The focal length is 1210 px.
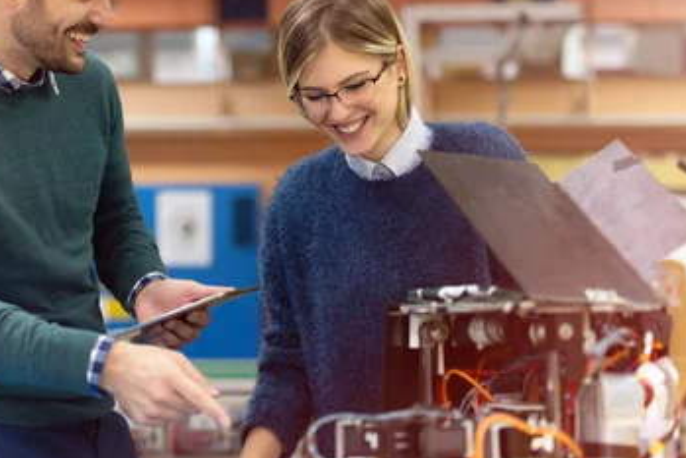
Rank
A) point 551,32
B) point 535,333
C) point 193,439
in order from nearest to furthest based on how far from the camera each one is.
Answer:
point 535,333
point 193,439
point 551,32

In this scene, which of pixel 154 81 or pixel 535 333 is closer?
pixel 535 333

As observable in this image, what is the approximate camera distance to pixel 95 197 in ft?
5.75

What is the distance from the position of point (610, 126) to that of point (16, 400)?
5259 mm

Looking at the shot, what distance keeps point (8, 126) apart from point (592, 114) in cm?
502

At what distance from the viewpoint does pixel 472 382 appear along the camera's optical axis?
1246 mm

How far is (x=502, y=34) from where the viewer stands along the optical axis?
6.07 metres

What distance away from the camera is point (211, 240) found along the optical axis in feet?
20.6

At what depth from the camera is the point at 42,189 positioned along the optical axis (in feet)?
5.44

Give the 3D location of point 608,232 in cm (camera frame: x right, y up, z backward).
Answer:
(27, 0, -122)

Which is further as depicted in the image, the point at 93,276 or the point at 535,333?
the point at 93,276

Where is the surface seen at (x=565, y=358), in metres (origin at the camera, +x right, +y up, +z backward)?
(0.20, -0.12, -1.11)

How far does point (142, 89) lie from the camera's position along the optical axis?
6695 mm

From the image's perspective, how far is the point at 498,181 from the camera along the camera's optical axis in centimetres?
120

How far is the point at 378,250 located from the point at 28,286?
0.49 meters

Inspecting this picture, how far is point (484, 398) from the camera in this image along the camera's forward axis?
4.06ft

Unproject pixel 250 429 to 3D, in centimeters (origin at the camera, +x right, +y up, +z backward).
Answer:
(-13, -28, -165)

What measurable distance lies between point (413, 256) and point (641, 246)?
491mm

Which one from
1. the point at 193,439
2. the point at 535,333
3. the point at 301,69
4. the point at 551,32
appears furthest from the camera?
the point at 551,32

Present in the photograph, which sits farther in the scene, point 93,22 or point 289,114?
point 289,114

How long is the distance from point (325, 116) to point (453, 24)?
14.9 ft

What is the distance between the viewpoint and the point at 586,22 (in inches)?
246

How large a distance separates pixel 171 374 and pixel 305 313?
0.49 meters
